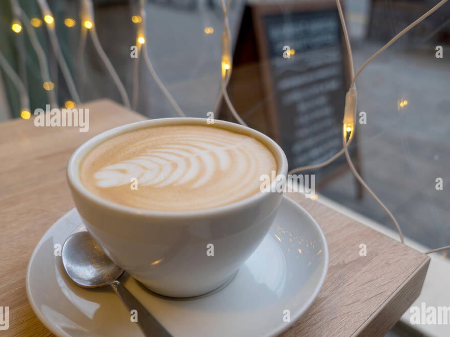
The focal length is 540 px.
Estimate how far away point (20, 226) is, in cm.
34.4
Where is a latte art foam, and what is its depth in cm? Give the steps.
Location: (177, 168)
Opposite edges: (80, 172), (276, 164)
Apparent span = sqrt((276 - 80)^2 + (172 - 164)^2) = 196 px
Physical span ≈ 10.3 cm
Distance from the camera = focal length * physical span / apparent span = 540 * 10.3 / 196 = 28.4 cm
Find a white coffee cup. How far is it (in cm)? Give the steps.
Location: (176, 232)
Opposite edges: (81, 216), (265, 234)
Apparent span = sqrt((265 - 81)^2 + (234 - 216)^2) = 185 px
Physical span ≈ 8.6 cm
Distance from the camera = focal length * physical span / apparent span = 540 * 8.6 / 185 = 25.1 cm
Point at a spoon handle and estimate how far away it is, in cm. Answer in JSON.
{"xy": [158, 335], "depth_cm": 24.3}
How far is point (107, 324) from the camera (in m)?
0.258
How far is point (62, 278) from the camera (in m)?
0.280
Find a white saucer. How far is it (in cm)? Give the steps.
Location: (187, 318)
Opposite edges: (36, 313), (322, 281)
Apparent span = sqrt((322 - 36)^2 + (313 - 281)^2) = 288 px
Physical span ≈ 14.3 cm
Distance from the camera = focal length * physical span / apparent span = 540 * 14.3 / 288 = 26.8 cm
